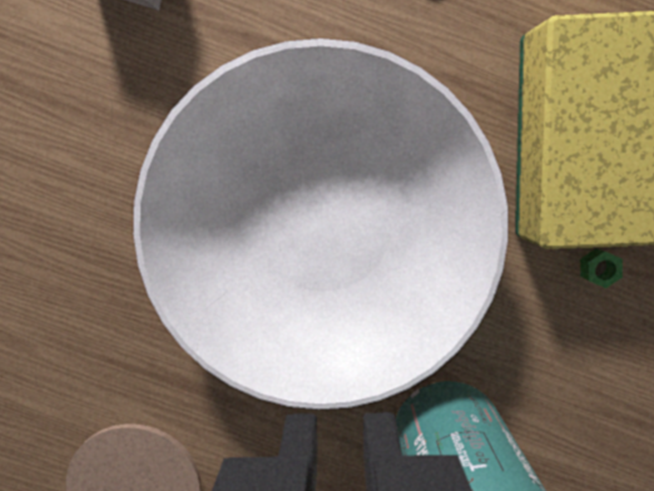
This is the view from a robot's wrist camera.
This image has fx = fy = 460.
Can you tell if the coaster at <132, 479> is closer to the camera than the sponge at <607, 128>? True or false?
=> false
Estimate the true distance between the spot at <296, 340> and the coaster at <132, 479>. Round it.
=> The distance is about 15 cm.
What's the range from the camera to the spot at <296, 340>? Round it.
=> Somewhere near 27 cm.
